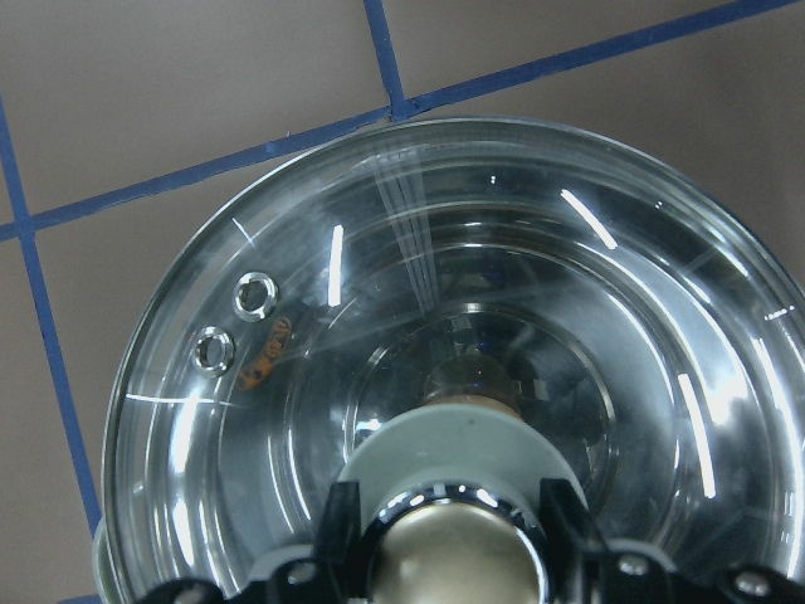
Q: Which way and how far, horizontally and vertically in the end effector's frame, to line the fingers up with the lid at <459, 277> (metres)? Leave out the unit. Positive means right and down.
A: 0.011, -0.061
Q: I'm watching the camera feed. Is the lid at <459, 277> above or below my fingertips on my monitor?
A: above
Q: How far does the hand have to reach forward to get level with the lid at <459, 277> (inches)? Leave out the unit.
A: 3.8
